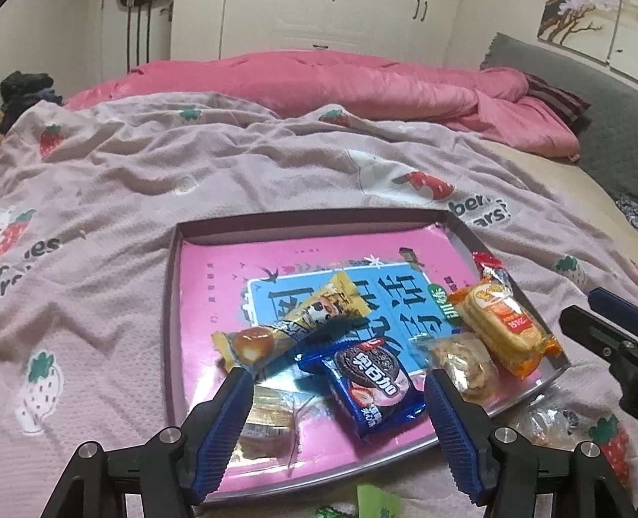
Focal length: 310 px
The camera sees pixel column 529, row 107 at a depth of 111 centimeters.
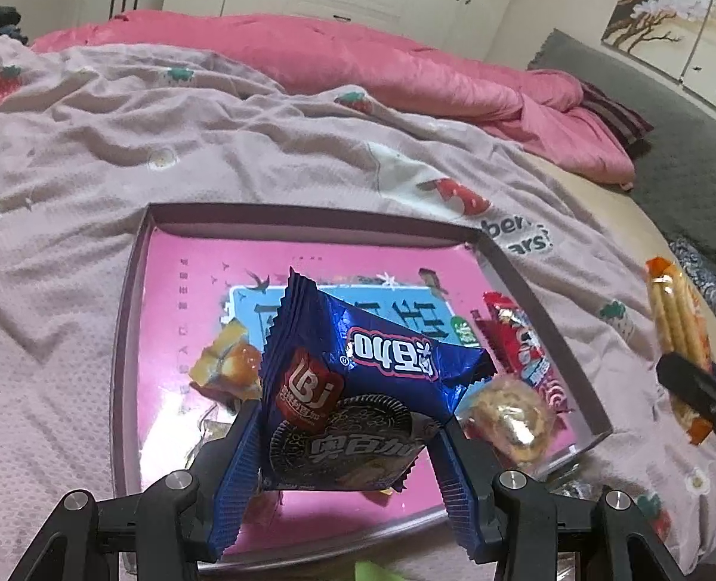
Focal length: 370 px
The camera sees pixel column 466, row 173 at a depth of 48 centimeters.
